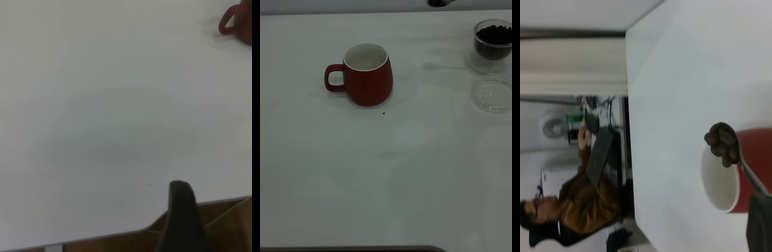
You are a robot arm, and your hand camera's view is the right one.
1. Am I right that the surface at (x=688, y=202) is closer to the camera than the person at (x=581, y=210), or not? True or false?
True.
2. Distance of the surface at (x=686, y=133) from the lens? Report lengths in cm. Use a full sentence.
Measured from the camera, the surface at (x=686, y=133) is 58.7 cm away.
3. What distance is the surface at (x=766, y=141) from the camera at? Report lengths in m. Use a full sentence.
In camera coordinates, the surface at (x=766, y=141) has a depth of 0.316 m.
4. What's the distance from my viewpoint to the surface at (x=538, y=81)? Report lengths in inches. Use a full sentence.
The surface at (x=538, y=81) is at a depth of 35.2 in.
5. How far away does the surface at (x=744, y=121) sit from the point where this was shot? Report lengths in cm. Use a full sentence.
Seen from the camera, the surface at (x=744, y=121) lies at a depth of 41.7 cm.
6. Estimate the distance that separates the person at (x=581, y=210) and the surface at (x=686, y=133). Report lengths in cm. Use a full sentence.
In the real scene, the person at (x=581, y=210) and the surface at (x=686, y=133) are separated by 161.3 cm, point to point.
